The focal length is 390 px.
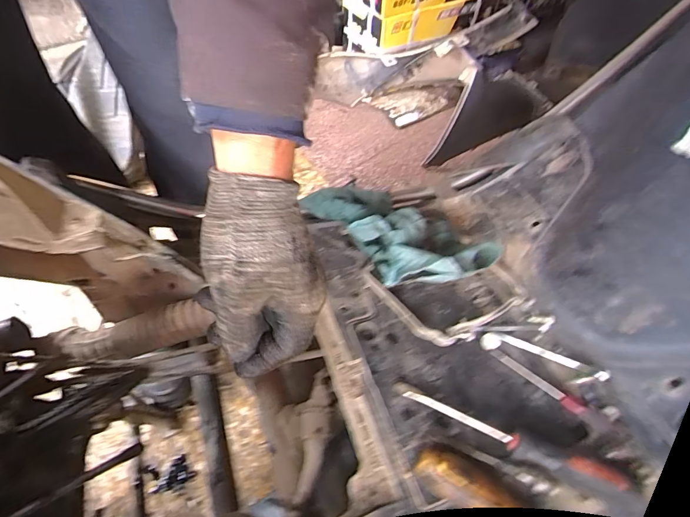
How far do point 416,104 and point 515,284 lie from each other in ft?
2.69

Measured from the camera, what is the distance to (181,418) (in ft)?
2.05

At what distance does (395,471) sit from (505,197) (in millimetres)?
354

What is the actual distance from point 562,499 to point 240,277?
30.0 centimetres

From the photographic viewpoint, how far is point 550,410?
0.35m

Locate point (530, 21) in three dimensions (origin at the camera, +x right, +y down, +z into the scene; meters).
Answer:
(0.522, -0.666, 1.108)

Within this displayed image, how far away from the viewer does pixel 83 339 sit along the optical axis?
0.39 metres

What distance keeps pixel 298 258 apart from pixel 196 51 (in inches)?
4.83

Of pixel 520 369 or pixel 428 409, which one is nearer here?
pixel 428 409

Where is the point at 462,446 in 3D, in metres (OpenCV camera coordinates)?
(0.095, 0.152, 0.319)

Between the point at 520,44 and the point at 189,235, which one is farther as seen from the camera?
the point at 520,44

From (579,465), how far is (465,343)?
0.416ft

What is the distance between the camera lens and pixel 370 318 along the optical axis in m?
0.39

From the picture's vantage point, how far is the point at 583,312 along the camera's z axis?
0.39 meters

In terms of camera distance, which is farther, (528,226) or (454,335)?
(528,226)

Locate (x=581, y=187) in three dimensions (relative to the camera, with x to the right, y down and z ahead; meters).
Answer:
(0.279, -0.084, 0.466)

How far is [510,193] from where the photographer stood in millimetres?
497

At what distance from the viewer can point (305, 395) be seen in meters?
0.43

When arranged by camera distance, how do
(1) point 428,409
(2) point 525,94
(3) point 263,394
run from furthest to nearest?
(2) point 525,94 → (3) point 263,394 → (1) point 428,409

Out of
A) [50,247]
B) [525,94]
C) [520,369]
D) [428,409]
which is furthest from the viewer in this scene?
[525,94]

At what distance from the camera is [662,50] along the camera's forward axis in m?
0.46

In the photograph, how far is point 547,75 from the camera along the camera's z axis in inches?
46.13

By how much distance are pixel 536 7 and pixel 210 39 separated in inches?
57.39
